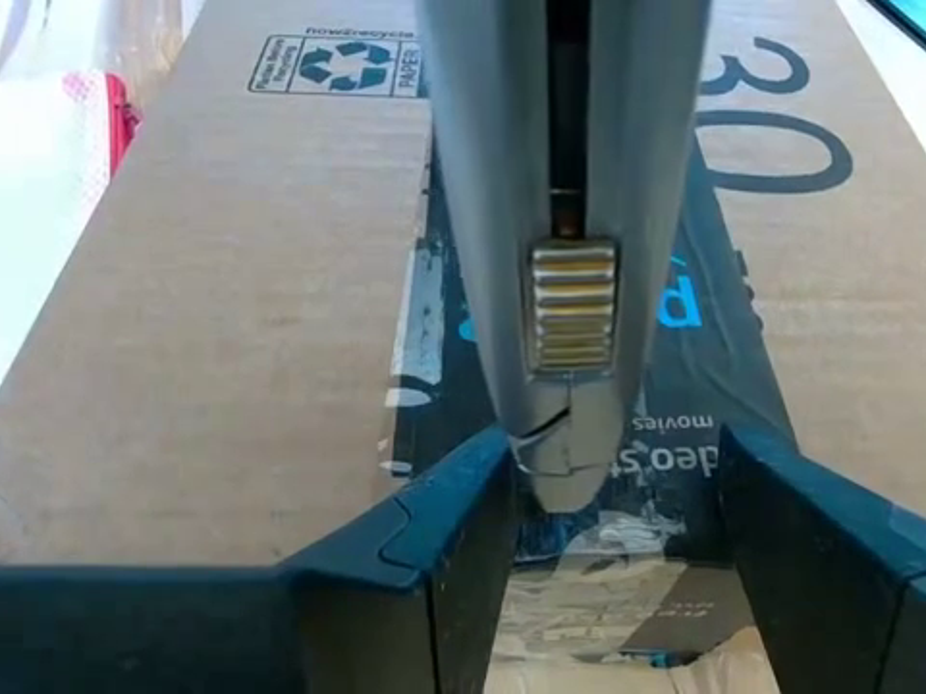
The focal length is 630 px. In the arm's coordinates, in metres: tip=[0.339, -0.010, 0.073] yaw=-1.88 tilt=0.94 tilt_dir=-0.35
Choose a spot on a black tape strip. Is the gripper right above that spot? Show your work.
Black tape strip: pixel (705, 386)
Going straight down, the gripper lands at: (610, 461)
Offset right in the picture ≈ 0.019 m
Offset up in the picture ≈ 0.017 m
Picture right, in the arm's axes = (cos(yaw), sin(yaw)) = (cos(-1.88), sin(-1.88)) = (-0.304, -0.953)
Picture up, in the arm's axes = (-sin(yaw), cos(yaw)) = (0.953, -0.304)
Move = offset right × picture right + offset up × picture up = 0.019 × (-0.304, -0.953) + 0.017 × (0.953, -0.304) = (0.010, -0.023) m
Goal = tip + move = (0.339, -0.010) + (0.010, -0.023) = (0.349, -0.033) m
Length of the move = √(0.010² + (-0.023)²) = 0.025 m
Lined up (within 0.02 m)? 0.025 ≥ 0.02, so no
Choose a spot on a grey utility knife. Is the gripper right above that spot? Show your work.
Grey utility knife: pixel (568, 230)
Going straight down, the gripper lands at: (610, 461)
Offset right in the picture ≈ -0.012 m
Offset up in the picture ≈ 0.000 m
Picture right, in the arm's axes = (cos(yaw), sin(yaw)) = (cos(-1.88), sin(-1.88)) = (-0.304, -0.953)
Picture up, in the arm's axes = (-sin(yaw), cos(yaw)) = (0.953, -0.304)
Move = offset right × picture right + offset up × picture up = -0.012 × (-0.304, -0.953) + 0.000 × (0.953, -0.304) = (0.004, 0.011) m
Goal = tip + move = (0.339, -0.010) + (0.004, 0.011) = (0.343, 0.001) m
Length of the move = √(0.004² + 0.011²) = 0.012 m
Lined up (within 0.02 m)? 0.012 < 0.02, so yes
